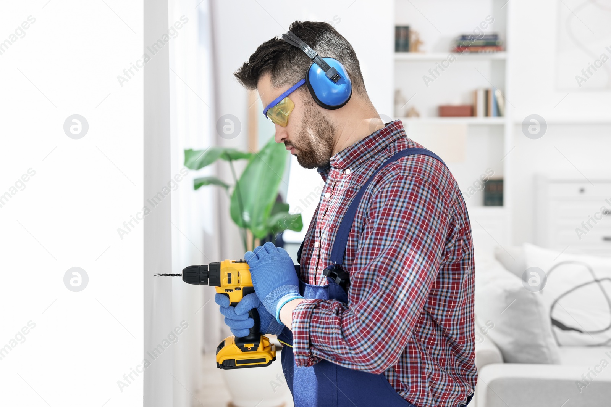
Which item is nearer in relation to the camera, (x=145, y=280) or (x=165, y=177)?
(x=145, y=280)

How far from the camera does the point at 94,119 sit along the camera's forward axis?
0.99 m

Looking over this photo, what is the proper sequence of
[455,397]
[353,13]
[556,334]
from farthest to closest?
[353,13], [556,334], [455,397]

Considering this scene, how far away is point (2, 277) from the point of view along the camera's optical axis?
39.4 inches

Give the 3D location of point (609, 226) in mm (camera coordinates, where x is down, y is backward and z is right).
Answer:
(195, -3975, 2627)

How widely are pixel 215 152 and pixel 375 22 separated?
84.8 inches

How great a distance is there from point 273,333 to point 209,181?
1621mm

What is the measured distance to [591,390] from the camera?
177 cm

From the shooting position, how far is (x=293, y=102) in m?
1.06

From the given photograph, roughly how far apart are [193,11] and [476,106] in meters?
2.74

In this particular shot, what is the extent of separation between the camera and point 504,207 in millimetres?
4293

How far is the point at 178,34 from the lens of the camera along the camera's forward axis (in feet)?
8.25

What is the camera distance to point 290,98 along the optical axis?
1.06m

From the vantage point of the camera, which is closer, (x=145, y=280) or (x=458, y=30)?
(x=145, y=280)

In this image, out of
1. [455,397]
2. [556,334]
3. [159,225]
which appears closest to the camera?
[455,397]

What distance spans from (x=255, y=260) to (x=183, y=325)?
144cm

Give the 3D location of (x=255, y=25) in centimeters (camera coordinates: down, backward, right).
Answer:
(-151, -389, -42)

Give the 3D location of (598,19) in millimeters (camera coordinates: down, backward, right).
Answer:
(-1723, -4301, 2743)

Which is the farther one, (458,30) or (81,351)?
(458,30)

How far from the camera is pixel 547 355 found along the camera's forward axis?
1.96m

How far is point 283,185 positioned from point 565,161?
2825mm

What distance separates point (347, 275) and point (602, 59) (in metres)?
4.64

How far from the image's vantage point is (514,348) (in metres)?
1.99
